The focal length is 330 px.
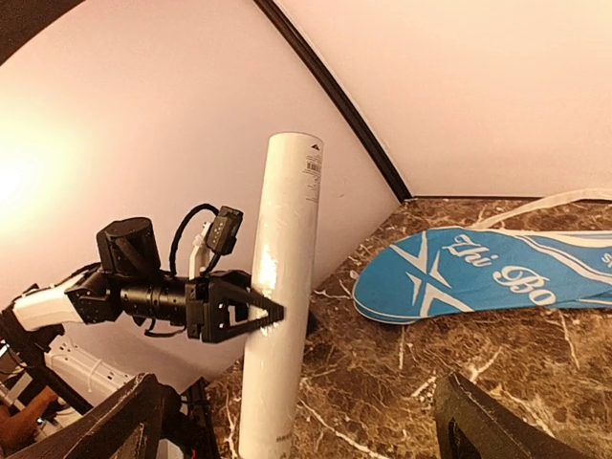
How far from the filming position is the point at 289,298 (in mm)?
345

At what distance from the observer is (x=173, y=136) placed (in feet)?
2.23

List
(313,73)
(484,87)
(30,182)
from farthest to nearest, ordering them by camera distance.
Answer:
(313,73), (30,182), (484,87)

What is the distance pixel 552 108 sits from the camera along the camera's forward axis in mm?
377

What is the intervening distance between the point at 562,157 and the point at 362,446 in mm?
534

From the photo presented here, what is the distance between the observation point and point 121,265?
13.51 inches

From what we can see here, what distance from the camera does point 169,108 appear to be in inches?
26.42

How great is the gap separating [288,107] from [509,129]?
0.51m

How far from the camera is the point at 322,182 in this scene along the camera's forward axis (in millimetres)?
825

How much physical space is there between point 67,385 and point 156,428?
80.5 centimetres

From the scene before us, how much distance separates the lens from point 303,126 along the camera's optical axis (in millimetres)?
795

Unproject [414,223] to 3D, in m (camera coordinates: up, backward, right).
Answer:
(0.016, -0.720, 0.269)

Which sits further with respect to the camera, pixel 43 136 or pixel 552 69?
pixel 43 136

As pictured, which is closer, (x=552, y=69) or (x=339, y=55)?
(x=552, y=69)

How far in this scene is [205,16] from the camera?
0.68 meters

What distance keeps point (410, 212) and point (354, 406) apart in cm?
50.7

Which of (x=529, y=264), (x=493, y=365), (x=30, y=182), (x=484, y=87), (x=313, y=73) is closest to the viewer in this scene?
(x=493, y=365)

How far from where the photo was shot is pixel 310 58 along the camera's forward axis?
763 mm

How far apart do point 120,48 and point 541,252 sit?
917 millimetres

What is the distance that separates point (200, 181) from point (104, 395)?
48.8 cm

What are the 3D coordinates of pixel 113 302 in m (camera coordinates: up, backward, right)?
(-0.090, -0.358, -0.229)

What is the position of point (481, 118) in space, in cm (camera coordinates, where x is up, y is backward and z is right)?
(20.6, -51.4, 33.8)

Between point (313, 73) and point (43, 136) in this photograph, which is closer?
point (43, 136)
